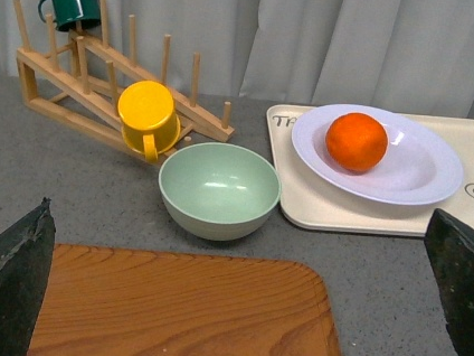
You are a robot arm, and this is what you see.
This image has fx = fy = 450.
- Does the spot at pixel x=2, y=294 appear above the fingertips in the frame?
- No.
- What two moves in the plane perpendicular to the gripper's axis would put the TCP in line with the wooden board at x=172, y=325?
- The gripper should go 1.2 inches left and 10.7 inches down.
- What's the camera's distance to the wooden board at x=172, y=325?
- Roughly 15.5 inches.
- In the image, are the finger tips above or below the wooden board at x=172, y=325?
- The finger tips appear above the wooden board at x=172, y=325 in the image.
